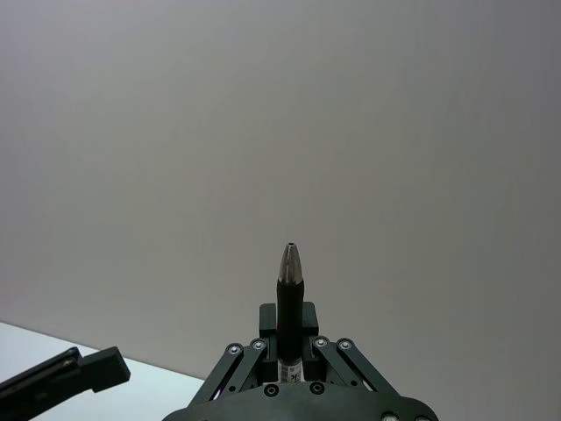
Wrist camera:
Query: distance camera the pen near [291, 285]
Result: Close to 13.2 cm.
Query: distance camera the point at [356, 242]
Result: Close to 34.9 cm.
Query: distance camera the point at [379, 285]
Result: Close to 35.0 cm.
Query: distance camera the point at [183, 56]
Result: Close to 37.8 cm.
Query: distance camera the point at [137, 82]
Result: Close to 41.3 cm.
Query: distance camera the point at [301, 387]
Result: Close to 9.5 cm.
